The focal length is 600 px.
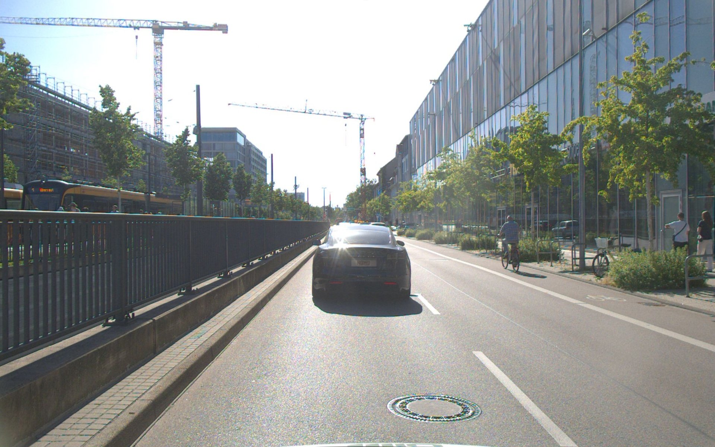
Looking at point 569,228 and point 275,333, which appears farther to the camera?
point 569,228

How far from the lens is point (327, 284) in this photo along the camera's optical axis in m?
11.0

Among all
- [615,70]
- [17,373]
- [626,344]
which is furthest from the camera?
[615,70]

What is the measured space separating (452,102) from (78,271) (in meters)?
59.8

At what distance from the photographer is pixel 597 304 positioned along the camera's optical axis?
11406 mm

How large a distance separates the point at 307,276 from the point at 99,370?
11591mm

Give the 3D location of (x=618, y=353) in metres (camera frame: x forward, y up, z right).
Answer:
(7.08, -1.50, 3.00)

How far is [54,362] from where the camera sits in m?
4.09

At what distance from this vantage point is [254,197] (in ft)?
211

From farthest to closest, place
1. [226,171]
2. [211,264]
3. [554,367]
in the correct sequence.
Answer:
[226,171] > [211,264] > [554,367]

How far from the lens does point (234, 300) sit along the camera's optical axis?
998 centimetres

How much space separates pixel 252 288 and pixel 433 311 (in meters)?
3.67

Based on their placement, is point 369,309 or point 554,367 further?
point 369,309

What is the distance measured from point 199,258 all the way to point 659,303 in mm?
8894

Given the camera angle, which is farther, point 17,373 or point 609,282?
point 609,282

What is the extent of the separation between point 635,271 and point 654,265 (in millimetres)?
443

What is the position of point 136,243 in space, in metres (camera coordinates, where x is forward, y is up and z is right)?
(6.11, -0.22, -2.30)

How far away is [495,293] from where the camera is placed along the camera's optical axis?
13.0 m

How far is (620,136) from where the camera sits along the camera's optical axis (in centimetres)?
1478

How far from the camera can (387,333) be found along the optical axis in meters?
8.06

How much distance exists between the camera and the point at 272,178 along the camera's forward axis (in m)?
79.3

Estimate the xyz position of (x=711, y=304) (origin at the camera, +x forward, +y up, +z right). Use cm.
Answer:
(1152, -154, 666)

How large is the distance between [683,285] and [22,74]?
16738 millimetres
